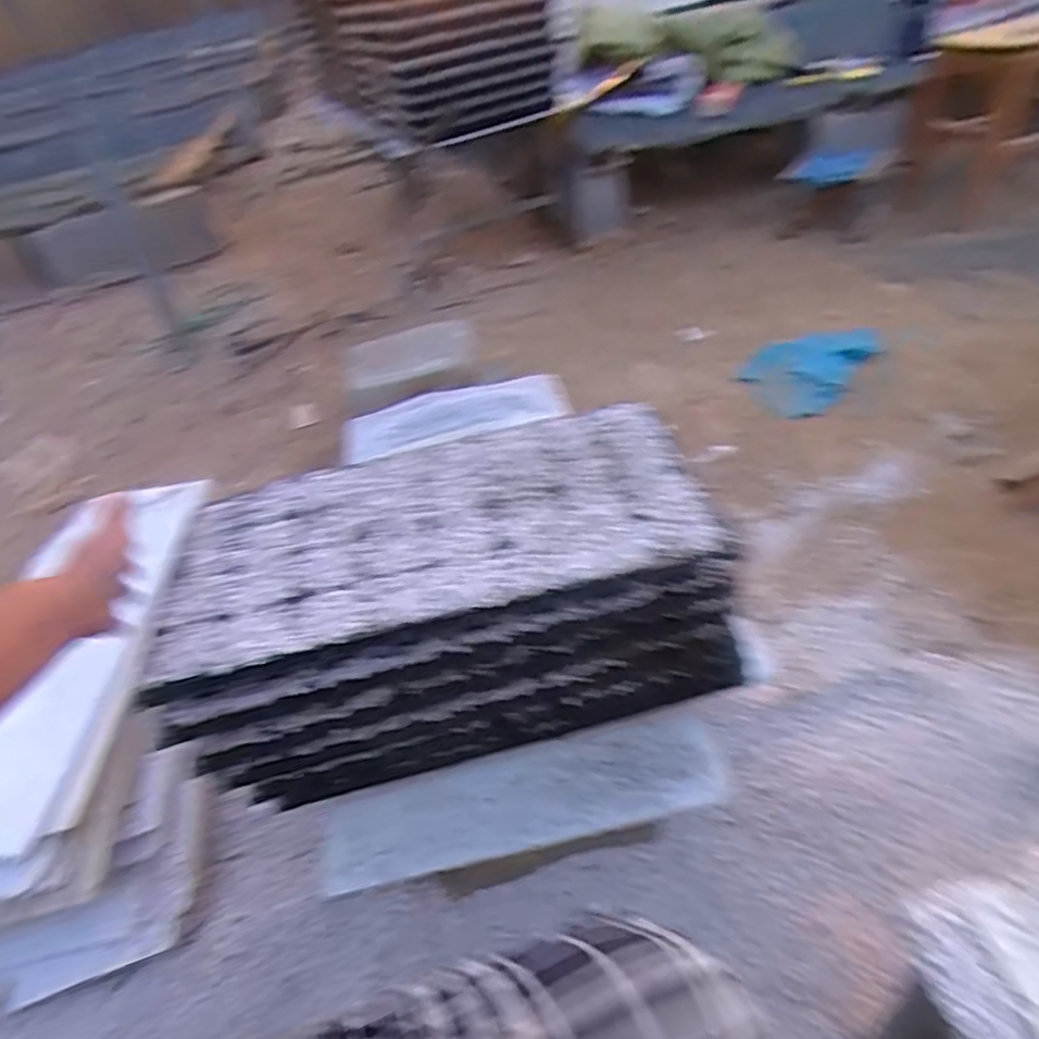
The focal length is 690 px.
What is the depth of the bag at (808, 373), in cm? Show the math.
Edges: (734, 379), (881, 347)
True size ≈ 31.4 cm
Apparent size = √((881 − 734)² + (379 − 347)²) = 150 px
Depth = focal length × true size / apparent size = 690 × 31.4 / 150 = 144.4 cm
